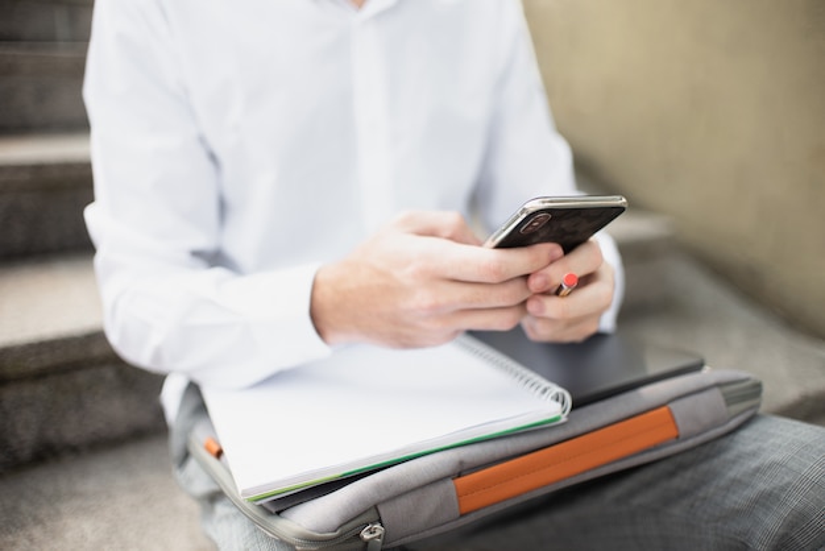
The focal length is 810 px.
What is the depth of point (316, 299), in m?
0.565
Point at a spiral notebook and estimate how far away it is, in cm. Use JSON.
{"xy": [374, 413], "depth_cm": 51.6}
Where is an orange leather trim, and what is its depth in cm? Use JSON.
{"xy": [564, 459], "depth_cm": 52.0}
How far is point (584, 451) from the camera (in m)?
0.527
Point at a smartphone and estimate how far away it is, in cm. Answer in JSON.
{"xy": [558, 220], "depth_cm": 48.3}
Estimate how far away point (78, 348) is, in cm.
72.9
